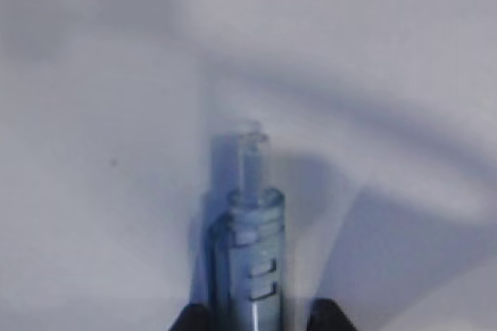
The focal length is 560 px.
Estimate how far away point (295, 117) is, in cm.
10.0
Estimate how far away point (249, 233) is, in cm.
9.7
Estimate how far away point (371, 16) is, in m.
0.092
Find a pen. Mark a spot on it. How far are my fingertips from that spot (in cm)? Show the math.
Where the fingertips would meet: at (255, 320), depth ≈ 12.1 cm
Pen: at (247, 240), depth ≈ 9.8 cm
Forward = object depth − fingertip depth = 9.8 − 12.1 = -2.3 cm
Right of the fingertips ≈ -0.1 cm
Down from the fingertips ≈ -1.9 cm
Total distance = √(forward² + right² + down²) = √((-2.3)² + (-0.1)² + (-1.9)²) = 3.0 cm
